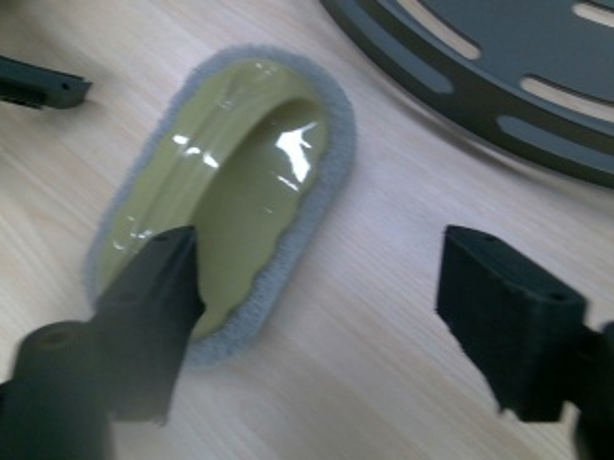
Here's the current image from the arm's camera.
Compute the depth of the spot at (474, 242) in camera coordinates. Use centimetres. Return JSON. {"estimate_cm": 9.2}
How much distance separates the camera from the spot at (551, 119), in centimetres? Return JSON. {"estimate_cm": 14.7}
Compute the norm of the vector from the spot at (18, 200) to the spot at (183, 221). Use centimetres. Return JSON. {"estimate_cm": 11.8}
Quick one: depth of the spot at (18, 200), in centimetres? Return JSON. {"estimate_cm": 19.6}
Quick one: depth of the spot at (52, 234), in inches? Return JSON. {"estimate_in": 7.5}
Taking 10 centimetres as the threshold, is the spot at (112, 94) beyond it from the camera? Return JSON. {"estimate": true}
